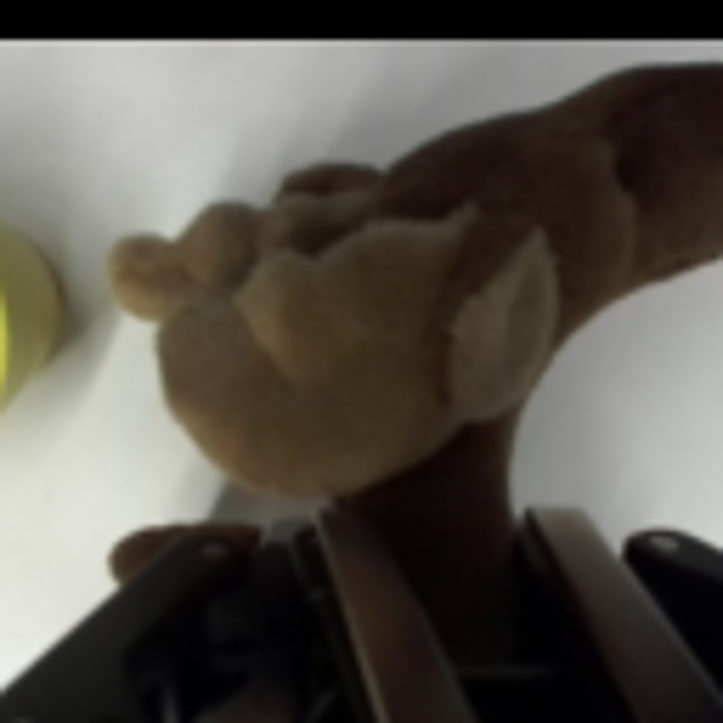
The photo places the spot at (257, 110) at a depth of 8 inches.
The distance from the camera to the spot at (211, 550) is 4 inches.
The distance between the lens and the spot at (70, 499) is 9 inches.
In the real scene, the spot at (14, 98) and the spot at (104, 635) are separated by 7 inches, point to point.
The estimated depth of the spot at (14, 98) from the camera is 8 inches.
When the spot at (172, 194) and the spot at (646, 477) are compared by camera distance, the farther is the spot at (646, 477).
